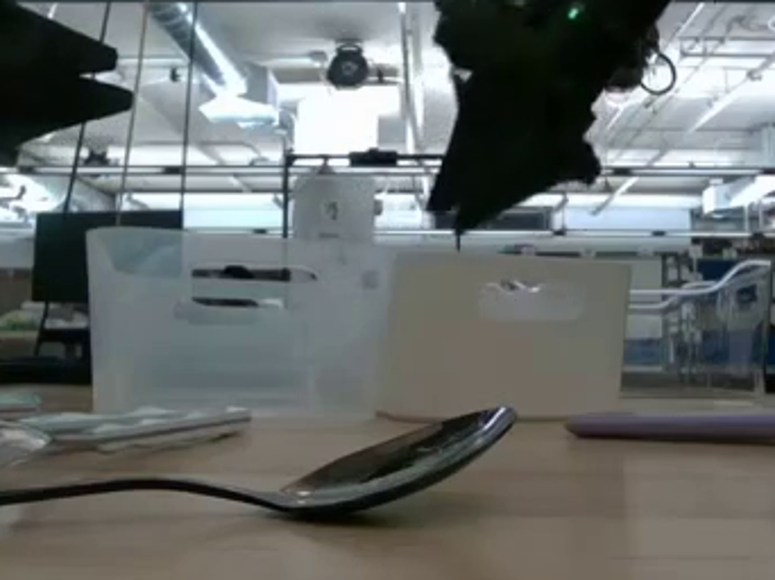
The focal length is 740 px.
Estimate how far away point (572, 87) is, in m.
0.409
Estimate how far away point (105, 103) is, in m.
0.422
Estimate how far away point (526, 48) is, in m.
0.348
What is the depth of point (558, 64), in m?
0.412
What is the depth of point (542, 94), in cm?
37.5
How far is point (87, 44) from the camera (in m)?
0.375
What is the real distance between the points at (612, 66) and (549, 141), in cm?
6.3
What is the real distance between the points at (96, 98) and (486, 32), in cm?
22.7
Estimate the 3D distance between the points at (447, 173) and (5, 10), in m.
0.237
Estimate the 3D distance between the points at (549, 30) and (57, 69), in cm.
26.0
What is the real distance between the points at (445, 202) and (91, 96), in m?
0.211
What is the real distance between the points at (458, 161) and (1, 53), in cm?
23.5
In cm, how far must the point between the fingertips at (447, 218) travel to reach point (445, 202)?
2.6
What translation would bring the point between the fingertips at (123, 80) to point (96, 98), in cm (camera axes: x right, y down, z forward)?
-2.3, 0.6, 1.7
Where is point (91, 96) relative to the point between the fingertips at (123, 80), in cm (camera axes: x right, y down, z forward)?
-2.5, 0.4, 1.8
